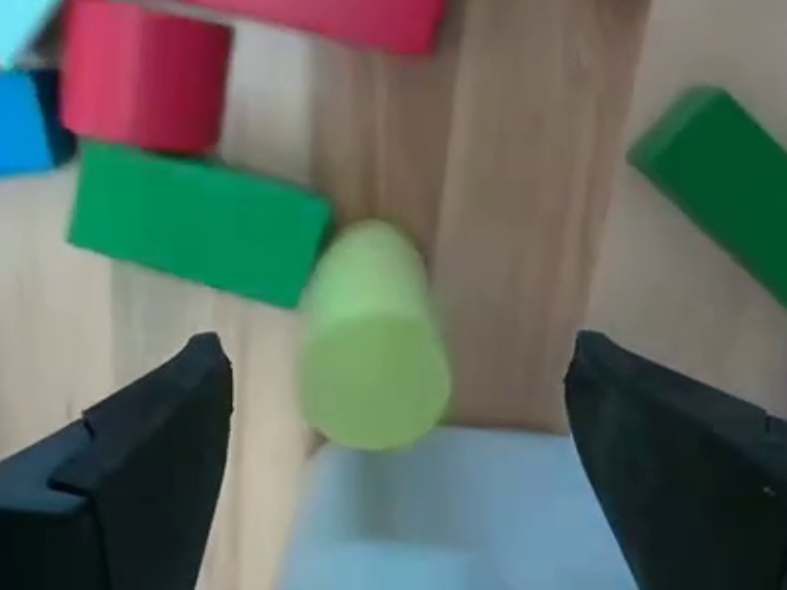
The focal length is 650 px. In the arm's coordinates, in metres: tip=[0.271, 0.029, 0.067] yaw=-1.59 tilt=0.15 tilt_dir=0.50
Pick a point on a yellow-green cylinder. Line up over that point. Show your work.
Yellow-green cylinder: pixel (374, 350)
Spot straight below the gripper: (396, 353)
Error right in the picture: about -0.004 m
Error up in the picture: about 0.001 m
Picture right, in the arm's axes = (cos(yaw), sin(yaw)) = (cos(-1.59), sin(-1.59)) = (-0.019, -1.000)
Picture up, in the arm's axes = (-sin(yaw), cos(yaw)) = (1.000, -0.019)
Move = error right * picture right + error up * picture up = -0.004 * (-0.019, -1.000) + 0.001 * (1.000, -0.019) = (0.001, 0.004) m
Goal = tip + move = (0.271, 0.029) + (0.001, 0.004) = (0.272, 0.033) m
Distance to move = sqrt(0.001^2 + 0.004^2) = 0.004 m
Lined up before the move (within 0.02 m)? 0.004 < 0.02, so yes
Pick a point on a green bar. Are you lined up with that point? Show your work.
Green bar: pixel (710, 157)
Spot straight below the gripper: (396, 353)
Error right in the picture: about 0.073 m
Error up in the picture: about 0.032 m
Picture right, in the arm's axes = (cos(yaw), sin(yaw)) = (cos(-1.59), sin(-1.59)) = (-0.019, -1.000)
Picture up, in the arm's axes = (-sin(yaw), cos(yaw)) = (1.000, -0.019)
Move = error right * picture right + error up * picture up = 0.073 * (-0.019, -1.000) + 0.032 * (1.000, -0.019) = (0.031, -0.074) m
Goal = tip + move = (0.271, 0.029) + (0.031, -0.074) = (0.302, -0.045) m
Distance to move = sqrt(0.031^2 + (-0.074)^2) = 0.080 m
Lined up (within 0.02 m)? 0.080 >= 0.02, so no
